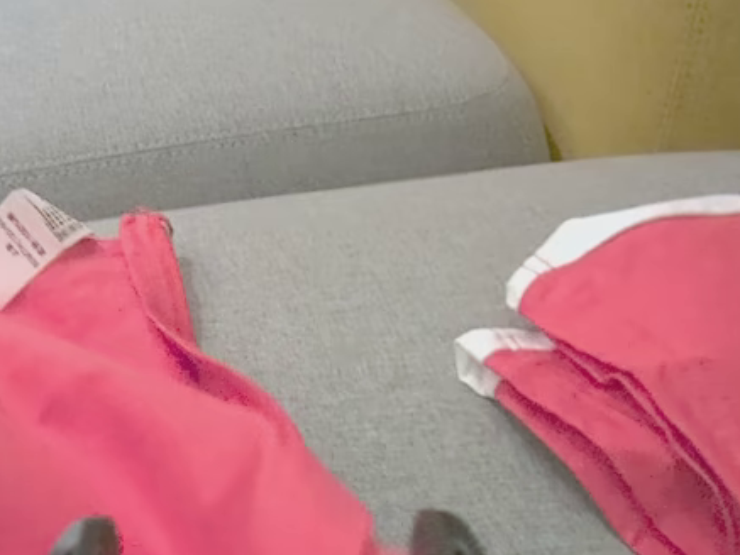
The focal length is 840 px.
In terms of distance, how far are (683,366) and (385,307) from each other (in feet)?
0.36

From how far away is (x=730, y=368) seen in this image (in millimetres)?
221

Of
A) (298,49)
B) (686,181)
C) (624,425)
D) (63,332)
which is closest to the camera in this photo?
(624,425)

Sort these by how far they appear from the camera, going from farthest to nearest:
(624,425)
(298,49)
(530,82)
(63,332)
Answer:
(530,82), (298,49), (63,332), (624,425)

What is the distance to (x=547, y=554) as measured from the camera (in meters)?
0.21

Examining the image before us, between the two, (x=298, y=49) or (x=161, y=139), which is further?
(x=298, y=49)

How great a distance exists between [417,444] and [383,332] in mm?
56

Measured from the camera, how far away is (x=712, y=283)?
0.25 m

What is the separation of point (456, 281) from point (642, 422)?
11.1cm

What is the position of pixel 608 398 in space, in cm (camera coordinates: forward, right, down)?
(23.1, 6.3, 3.3)

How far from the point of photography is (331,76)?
0.58m

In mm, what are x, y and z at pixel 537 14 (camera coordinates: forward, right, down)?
(675, 116, -182)

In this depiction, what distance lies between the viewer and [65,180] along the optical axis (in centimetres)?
52.4

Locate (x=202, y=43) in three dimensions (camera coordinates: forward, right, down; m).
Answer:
(0.610, -0.117, -0.158)

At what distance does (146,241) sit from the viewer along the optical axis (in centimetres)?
30.3

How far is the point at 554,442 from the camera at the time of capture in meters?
0.22

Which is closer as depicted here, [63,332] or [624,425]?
[624,425]

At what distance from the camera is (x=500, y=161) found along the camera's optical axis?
0.61 m

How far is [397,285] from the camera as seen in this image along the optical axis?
0.32 metres

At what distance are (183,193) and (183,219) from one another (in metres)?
0.16

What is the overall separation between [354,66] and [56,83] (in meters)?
0.20

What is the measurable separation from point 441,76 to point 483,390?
1.255 feet

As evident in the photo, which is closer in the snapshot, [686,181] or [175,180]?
[686,181]
